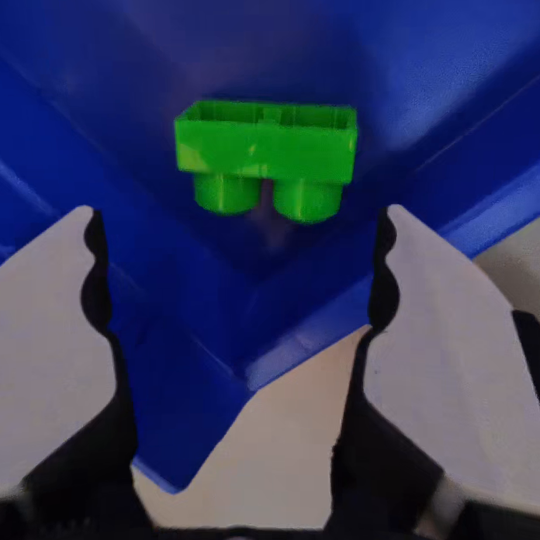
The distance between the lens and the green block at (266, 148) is 6.1 inches.
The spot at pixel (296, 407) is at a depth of 10.5 inches.
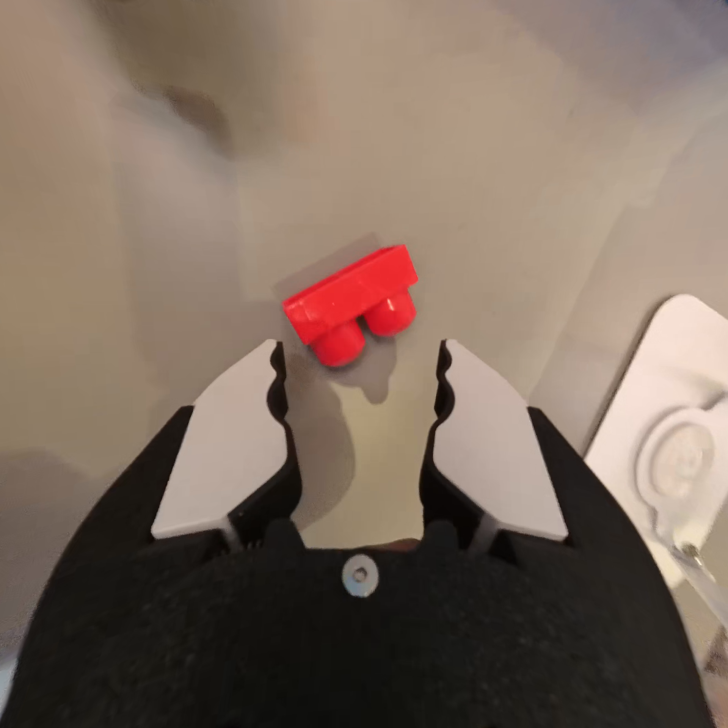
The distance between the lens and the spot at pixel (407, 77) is 6.3 inches.
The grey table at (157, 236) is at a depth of 5.7 inches.
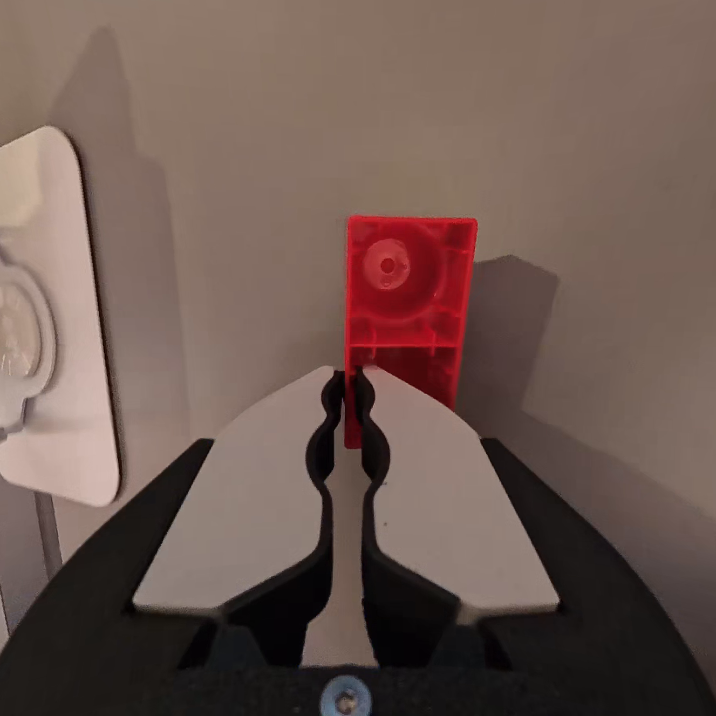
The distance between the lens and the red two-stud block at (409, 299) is 4.9 inches.
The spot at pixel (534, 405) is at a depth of 5.8 inches.
